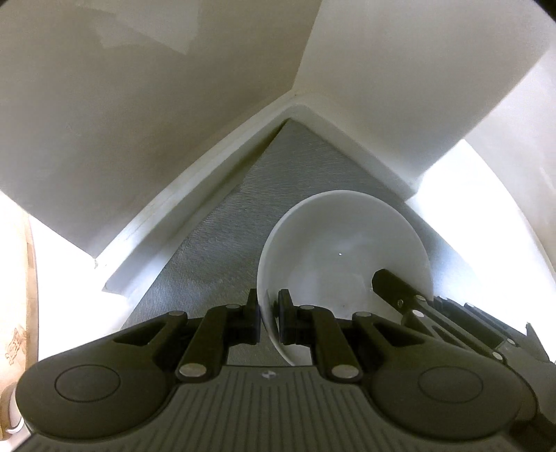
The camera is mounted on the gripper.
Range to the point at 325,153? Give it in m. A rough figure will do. about 0.21 m
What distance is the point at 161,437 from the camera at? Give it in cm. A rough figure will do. about 4 cm
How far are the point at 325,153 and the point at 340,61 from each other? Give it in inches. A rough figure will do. about 3 in
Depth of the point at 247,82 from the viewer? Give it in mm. about 154 mm
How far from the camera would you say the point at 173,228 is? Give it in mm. about 174 mm
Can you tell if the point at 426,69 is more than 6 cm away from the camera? yep
